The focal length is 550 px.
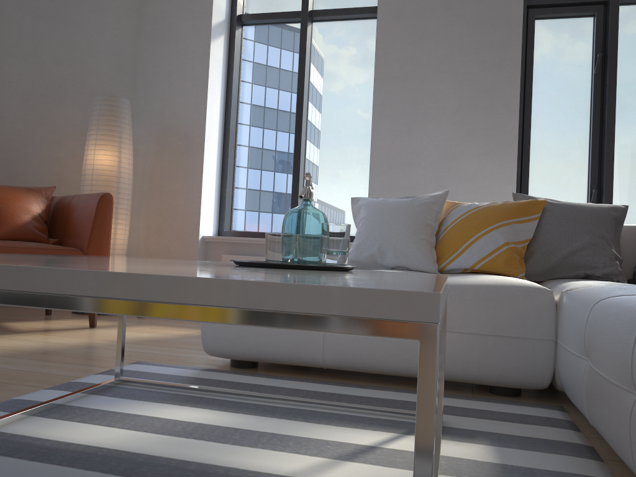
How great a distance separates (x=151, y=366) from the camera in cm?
218

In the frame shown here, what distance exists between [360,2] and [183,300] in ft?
14.4

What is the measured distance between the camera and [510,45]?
3.76 meters

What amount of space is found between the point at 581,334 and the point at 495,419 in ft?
1.20

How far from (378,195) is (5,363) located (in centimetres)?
256

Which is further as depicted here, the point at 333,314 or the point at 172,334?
the point at 172,334

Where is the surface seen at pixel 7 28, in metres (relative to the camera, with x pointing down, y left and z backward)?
(-1.52, 2.25, -3.99)

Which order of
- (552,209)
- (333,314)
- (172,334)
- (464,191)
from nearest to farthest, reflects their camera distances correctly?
(333,314) → (552,209) → (172,334) → (464,191)

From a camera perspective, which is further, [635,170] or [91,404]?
[635,170]

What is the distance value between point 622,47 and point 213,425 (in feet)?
13.3

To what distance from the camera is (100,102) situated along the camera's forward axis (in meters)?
3.90

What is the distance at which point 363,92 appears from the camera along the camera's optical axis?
447 centimetres

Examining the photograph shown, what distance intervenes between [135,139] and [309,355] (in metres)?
2.98

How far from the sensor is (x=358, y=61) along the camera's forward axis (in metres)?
4.49

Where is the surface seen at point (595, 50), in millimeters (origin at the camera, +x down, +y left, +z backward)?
(-1371, -2029, -4020)

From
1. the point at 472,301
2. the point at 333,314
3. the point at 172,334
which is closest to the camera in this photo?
the point at 333,314

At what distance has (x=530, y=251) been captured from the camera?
2.57 meters

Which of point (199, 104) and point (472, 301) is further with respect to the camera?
point (199, 104)

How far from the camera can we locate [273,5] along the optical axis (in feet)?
15.4

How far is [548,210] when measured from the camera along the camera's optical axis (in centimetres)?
264

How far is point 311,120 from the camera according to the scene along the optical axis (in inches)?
180

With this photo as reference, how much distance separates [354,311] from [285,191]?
4.02 m

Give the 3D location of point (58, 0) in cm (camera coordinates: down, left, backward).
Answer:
(-180, 196, -416)
